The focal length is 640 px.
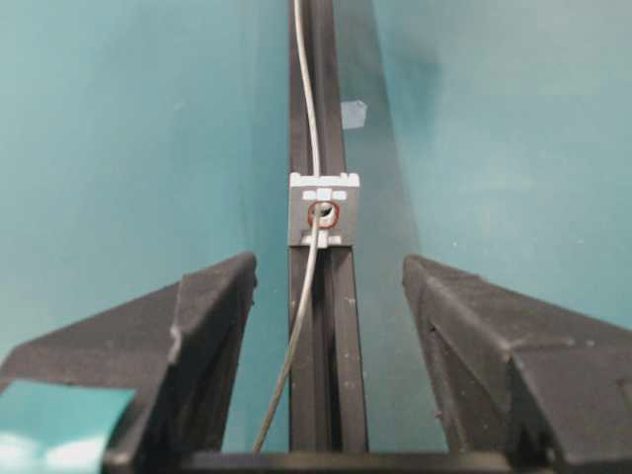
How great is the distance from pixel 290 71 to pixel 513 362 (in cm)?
19.0

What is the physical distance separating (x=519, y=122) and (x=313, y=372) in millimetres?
176

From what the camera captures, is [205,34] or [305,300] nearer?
[305,300]

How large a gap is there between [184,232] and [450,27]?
0.186m

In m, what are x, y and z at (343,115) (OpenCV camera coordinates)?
(0.014, -0.059, 0.286)

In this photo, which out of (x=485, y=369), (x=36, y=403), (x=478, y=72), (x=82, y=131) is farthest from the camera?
(x=478, y=72)

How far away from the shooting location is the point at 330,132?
0.220m

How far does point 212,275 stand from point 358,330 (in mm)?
68

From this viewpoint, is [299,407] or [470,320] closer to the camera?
[470,320]

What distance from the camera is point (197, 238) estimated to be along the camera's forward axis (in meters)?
0.240

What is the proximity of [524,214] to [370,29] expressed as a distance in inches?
5.31

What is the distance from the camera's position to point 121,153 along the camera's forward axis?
266 millimetres

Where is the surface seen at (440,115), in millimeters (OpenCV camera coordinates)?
(58, -59, 289)

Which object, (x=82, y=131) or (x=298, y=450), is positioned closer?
(x=298, y=450)

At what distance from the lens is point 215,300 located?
0.102 m

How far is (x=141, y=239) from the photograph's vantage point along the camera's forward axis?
239 millimetres

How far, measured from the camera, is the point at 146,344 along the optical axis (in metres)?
0.081

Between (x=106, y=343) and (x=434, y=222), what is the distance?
18.5cm

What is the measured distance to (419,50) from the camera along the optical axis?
0.319 metres

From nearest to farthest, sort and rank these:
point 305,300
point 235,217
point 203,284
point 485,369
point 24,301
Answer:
1. point 485,369
2. point 203,284
3. point 305,300
4. point 24,301
5. point 235,217

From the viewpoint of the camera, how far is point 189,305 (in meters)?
0.098

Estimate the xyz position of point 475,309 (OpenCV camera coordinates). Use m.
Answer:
(0.025, 0.010, 0.098)

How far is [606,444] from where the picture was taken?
0.064 meters
